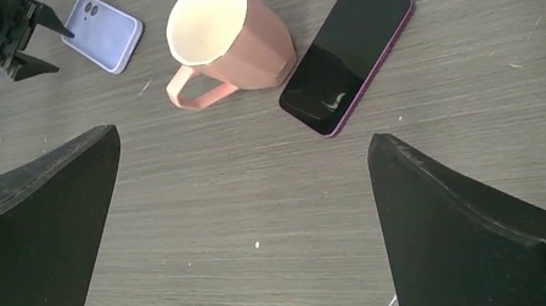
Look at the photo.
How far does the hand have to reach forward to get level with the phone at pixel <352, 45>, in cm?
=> 22.5
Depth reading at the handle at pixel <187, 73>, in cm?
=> 40.6
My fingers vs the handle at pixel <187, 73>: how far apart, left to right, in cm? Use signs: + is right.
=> -5.1
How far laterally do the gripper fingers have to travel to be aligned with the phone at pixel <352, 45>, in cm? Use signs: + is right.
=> +9.4
